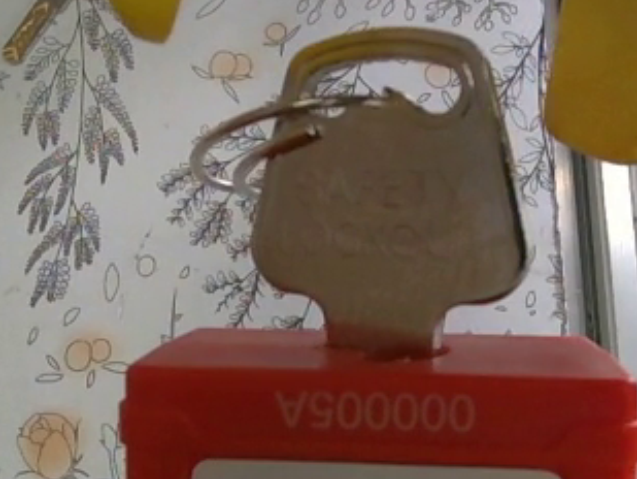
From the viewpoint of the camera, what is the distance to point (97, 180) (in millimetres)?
252

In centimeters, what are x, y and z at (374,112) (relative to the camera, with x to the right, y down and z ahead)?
(0.5, -1.0, 6.6)

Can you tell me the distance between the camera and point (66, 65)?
26.1cm

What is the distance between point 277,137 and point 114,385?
0.184m

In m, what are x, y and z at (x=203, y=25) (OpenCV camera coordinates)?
(-0.038, -0.070, 0.264)

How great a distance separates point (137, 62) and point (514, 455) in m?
0.229

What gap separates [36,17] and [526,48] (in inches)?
6.31

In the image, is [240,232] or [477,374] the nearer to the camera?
[477,374]

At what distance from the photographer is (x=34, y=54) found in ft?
0.859

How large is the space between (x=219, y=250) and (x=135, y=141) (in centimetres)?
4.5

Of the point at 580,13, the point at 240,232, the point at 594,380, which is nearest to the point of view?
the point at 594,380

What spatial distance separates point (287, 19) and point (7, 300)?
4.87 inches

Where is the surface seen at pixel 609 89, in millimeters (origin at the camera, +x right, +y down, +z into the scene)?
(29, -15, 78)

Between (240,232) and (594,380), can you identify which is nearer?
(594,380)

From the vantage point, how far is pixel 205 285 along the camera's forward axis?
0.243 meters

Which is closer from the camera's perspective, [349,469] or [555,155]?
[349,469]

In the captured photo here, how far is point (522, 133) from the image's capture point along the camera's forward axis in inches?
10.02

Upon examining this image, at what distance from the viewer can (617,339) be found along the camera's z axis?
0.782ft

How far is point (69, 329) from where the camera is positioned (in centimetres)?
24.1

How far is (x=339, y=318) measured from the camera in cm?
6.6

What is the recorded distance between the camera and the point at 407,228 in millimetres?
65

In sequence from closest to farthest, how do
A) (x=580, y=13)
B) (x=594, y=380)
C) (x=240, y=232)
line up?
(x=594, y=380) < (x=580, y=13) < (x=240, y=232)

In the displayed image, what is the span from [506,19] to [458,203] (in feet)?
0.716
